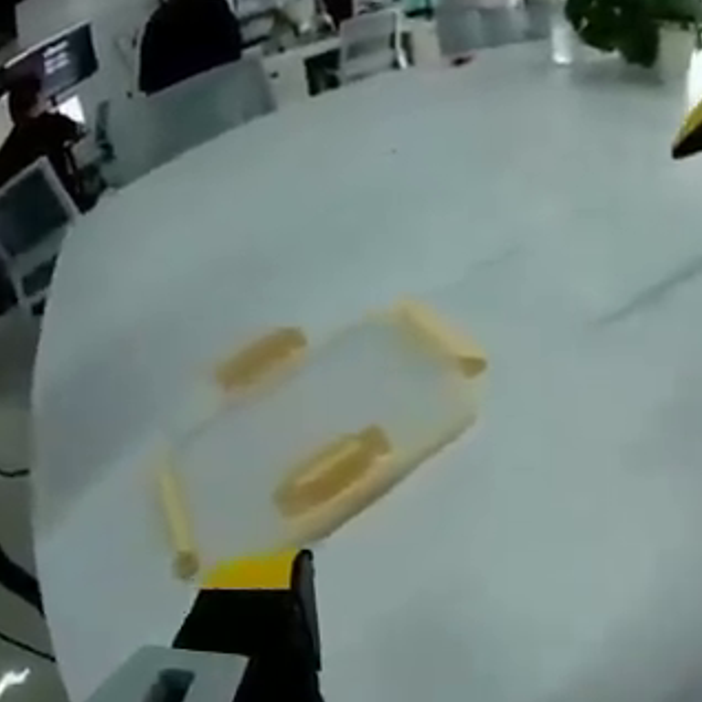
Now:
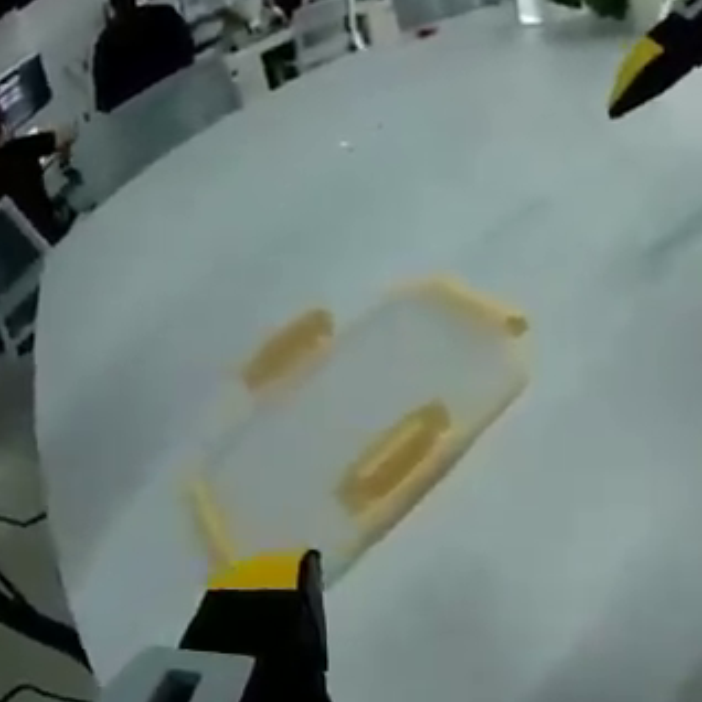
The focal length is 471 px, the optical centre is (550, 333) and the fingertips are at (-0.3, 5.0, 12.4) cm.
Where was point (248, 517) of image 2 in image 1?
[202, 506]
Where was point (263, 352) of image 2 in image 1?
[239, 358]
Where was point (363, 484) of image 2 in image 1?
[298, 492]
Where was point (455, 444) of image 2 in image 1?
[395, 468]
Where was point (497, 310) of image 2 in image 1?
[457, 348]
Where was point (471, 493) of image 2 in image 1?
[407, 513]
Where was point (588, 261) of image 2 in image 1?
[560, 309]
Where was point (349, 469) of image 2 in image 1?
[289, 476]
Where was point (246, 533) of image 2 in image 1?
[199, 520]
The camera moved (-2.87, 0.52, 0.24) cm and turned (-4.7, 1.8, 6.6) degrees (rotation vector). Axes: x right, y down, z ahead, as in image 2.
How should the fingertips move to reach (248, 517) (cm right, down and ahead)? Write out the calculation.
In image 1: (202, 506)
Lens distortion: too large to triangulate
Depth by eye ≈ 18.3 cm
Right of the camera ≈ -14.9 cm
Down from the camera ≈ 9.0 cm
From the fingertips = (right, down, depth) - fingertips = (-14.9, 9.0, 18.3) - (-0.3, 5.0, 12.4) = (-14.6, 4.0, 5.9) cm
Would closing now pinch that exact spot? no
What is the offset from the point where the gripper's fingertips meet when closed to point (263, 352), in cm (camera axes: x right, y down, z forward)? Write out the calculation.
In image 1: (239, 358)
Lens distortion: too large to triangulate
Depth by eye ≈ 20.9 cm
Right of the camera ≈ -14.7 cm
Down from the camera ≈ 0.9 cm
From the fingertips = (right, down, depth) - fingertips = (-14.7, 0.9, 20.9) - (-0.3, 5.0, 12.4) = (-14.4, -4.1, 8.5) cm
Would closing now pinch that exact spot? no
